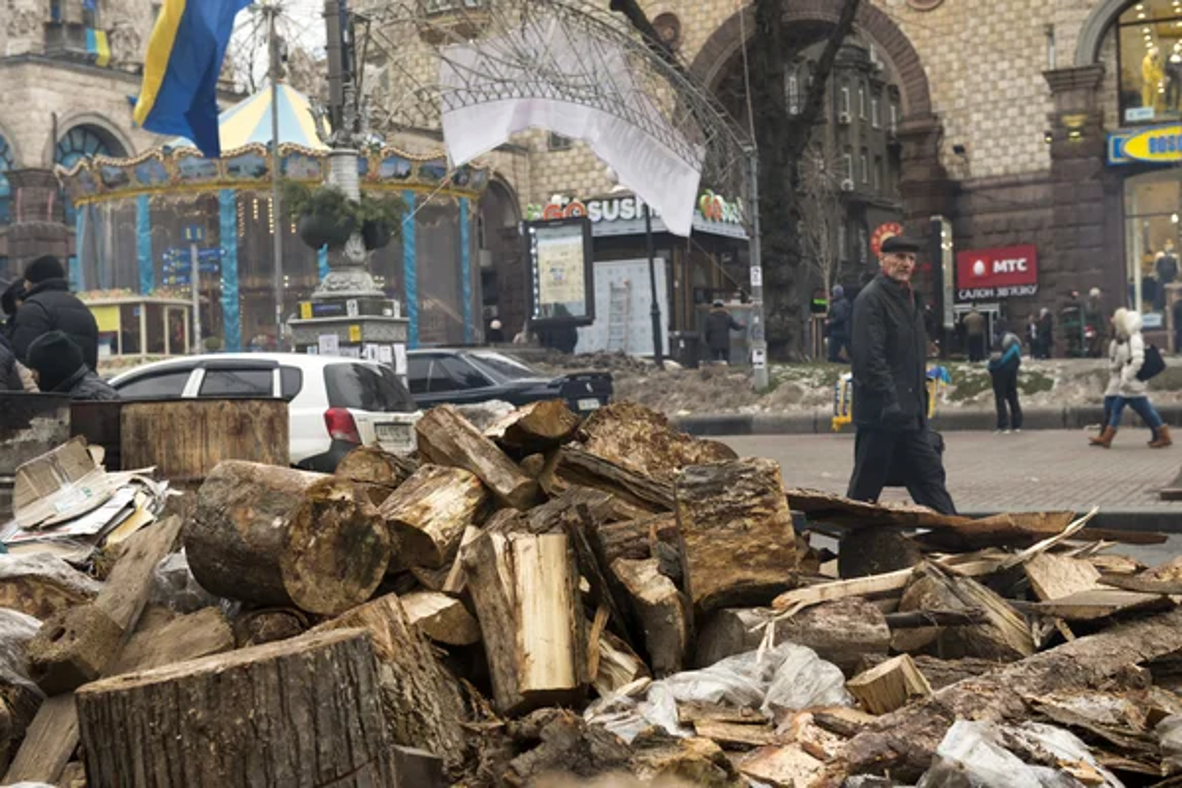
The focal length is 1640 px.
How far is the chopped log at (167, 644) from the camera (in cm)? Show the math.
Edge pixels: (115, 666), (235, 639)
True span ≈ 36.1 cm
Apparent span = √((235 - 115)² + (666 - 639)²) = 123 px
Depth = focal length · true span / apparent span = 1640 · 36.1 / 123 = 481.3 cm
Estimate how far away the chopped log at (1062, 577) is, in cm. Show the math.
Edge pixels: (1026, 576), (1100, 576)
True span ≈ 26.2 cm
Apparent span = 1100 - 1026 = 74 px
Depth = focal length · true span / apparent span = 1640 · 26.2 / 74 = 580.6 cm
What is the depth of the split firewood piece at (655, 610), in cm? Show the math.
Edge pixels: (636, 558), (681, 670)
True span ≈ 38.0 cm
Apparent span = √((681 - 636)² + (670 - 558)²) = 121 px
Depth = focal length · true span / apparent span = 1640 · 38.0 / 121 = 515.0 cm
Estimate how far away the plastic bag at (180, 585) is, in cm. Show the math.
Edge pixels: (149, 598), (220, 598)
True span ≈ 23.8 cm
Apparent span = 220 - 149 = 71 px
Depth = focal length · true span / apparent span = 1640 · 23.8 / 71 = 549.7 cm
